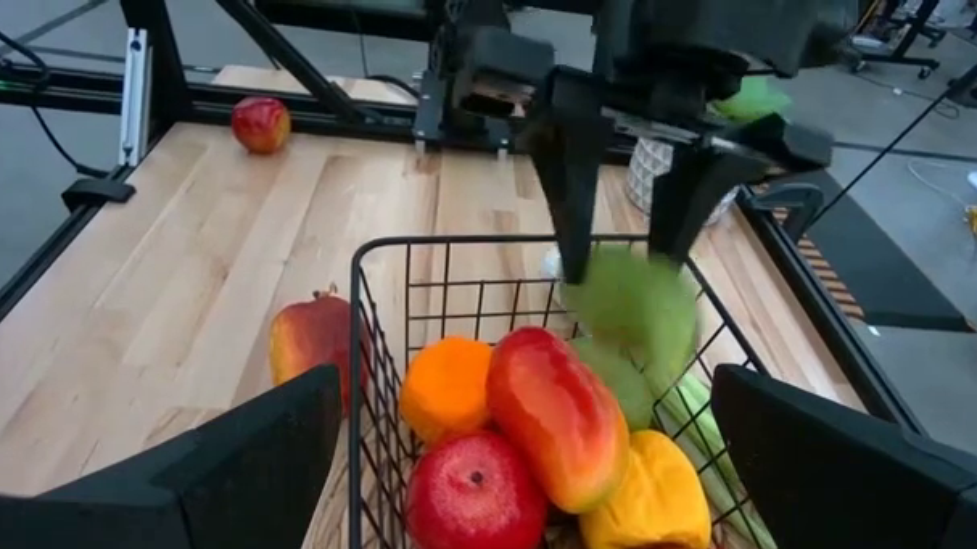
In a horizontally flipped copy of this photo, which side would the red fruit near 477,499 be on compared with the green pear-like fruit near 630,303, right or left?
Answer: Right
Suppose you tipped the photo onto its side so its top edge faced right. Which of the red fruit near 477,499 or the green pear-like fruit near 630,303 would sit nearer the right edge?
Answer: The green pear-like fruit
Reading this image like a line of Arabic text, which would you reach first, the green pear-like fruit near 630,303 or the red fruit near 477,499?
Answer: The green pear-like fruit
If paint floods the photo upward from the bottom, does the green pear-like fruit near 630,303 stay clear of it longer than the red fruit near 477,499?
Answer: Yes
